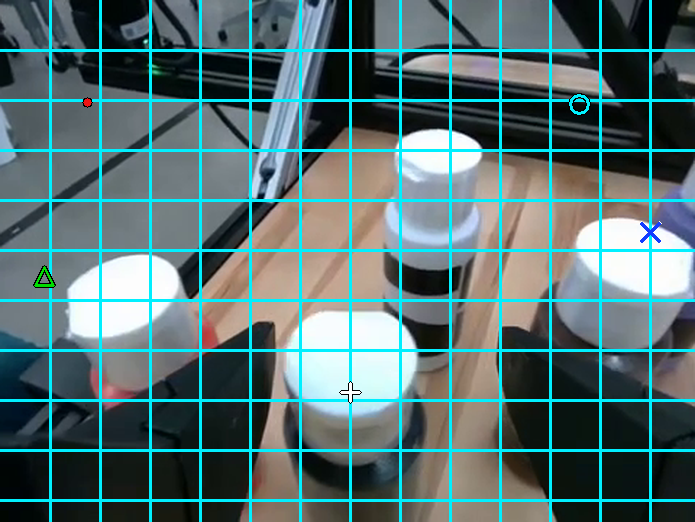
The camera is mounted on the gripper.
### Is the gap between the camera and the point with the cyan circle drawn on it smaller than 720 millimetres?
Yes

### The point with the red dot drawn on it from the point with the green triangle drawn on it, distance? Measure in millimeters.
1379 millimetres

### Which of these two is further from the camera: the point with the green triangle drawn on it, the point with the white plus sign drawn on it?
The point with the green triangle drawn on it

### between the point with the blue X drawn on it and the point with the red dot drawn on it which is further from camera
The point with the red dot drawn on it

